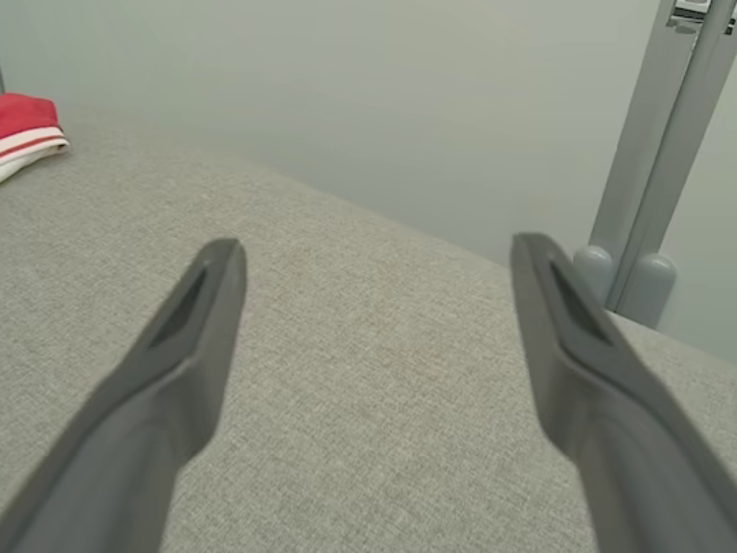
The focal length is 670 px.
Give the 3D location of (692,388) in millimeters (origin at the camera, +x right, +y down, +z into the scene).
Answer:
(166, 57, 356)

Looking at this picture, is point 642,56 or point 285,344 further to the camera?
point 642,56

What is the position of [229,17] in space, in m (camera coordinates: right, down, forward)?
(-0.162, -0.303, 0.758)

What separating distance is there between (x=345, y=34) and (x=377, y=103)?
8.0 centimetres

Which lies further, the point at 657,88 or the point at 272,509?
the point at 657,88

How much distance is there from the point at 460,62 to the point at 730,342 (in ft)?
1.242

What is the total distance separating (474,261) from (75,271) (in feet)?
0.787

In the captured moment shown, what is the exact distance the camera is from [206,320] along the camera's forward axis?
90mm

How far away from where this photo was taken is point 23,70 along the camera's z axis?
1.000 m

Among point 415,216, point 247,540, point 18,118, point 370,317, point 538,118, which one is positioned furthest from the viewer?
point 415,216

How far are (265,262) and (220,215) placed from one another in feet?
0.199

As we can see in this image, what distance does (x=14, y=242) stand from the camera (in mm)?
382

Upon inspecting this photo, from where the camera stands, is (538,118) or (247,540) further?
(538,118)

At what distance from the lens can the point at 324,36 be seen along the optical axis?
70.7 cm

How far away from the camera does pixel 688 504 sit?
0.068m

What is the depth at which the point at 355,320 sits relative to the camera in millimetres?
357

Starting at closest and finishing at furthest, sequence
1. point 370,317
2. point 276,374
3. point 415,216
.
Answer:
point 276,374, point 370,317, point 415,216

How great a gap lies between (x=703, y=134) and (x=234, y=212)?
0.418m

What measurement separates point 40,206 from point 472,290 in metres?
0.271

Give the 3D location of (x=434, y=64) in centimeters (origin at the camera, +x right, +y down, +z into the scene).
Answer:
(6.7, -21.2, 66.1)

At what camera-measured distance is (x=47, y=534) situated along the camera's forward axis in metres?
0.064

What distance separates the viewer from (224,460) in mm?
276

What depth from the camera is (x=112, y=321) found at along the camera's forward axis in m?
0.334
